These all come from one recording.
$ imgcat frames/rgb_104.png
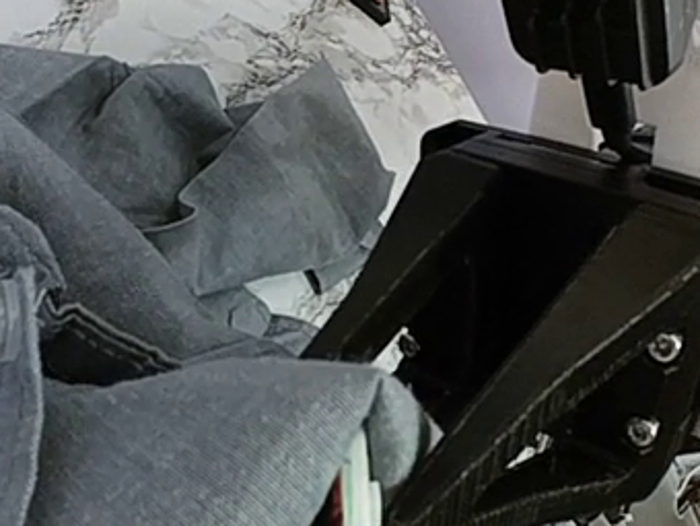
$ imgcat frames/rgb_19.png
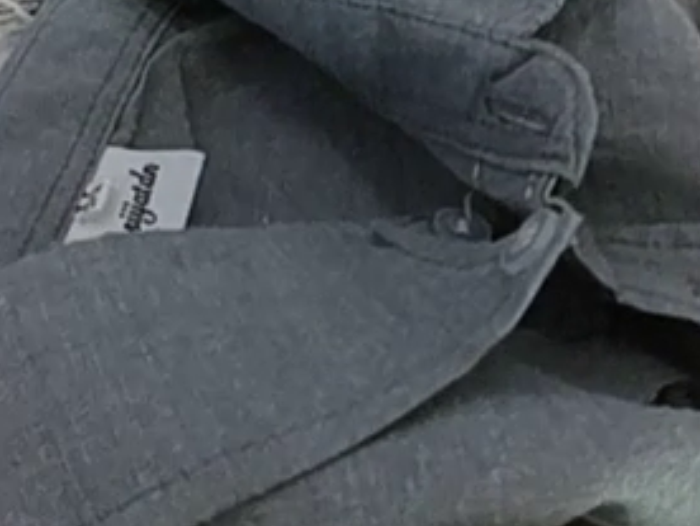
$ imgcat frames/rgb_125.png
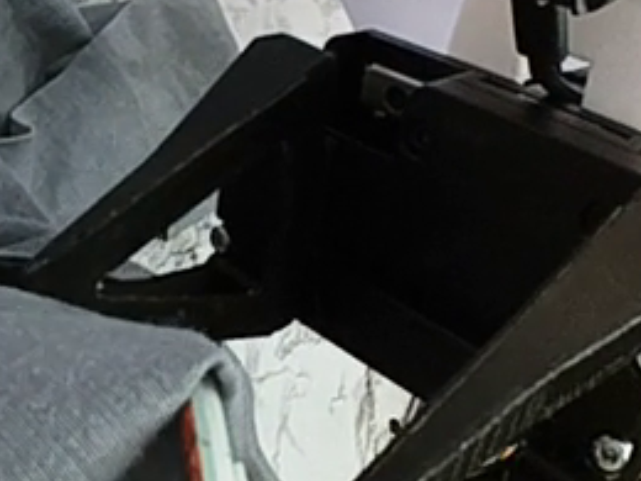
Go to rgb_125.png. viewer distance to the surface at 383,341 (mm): 184
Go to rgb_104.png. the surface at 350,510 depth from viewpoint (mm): 89
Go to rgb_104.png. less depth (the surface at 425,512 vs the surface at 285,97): surface at 425,512
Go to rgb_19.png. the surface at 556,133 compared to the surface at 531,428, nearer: surface at 531,428
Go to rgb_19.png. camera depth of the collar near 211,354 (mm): 112
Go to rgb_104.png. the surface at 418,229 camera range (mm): 140
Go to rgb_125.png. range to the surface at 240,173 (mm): 156
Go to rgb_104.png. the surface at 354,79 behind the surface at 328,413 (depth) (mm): 405
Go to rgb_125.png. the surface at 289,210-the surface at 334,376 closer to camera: surface at 289,210
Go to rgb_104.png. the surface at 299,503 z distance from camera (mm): 88
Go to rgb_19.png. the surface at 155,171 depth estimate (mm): 180
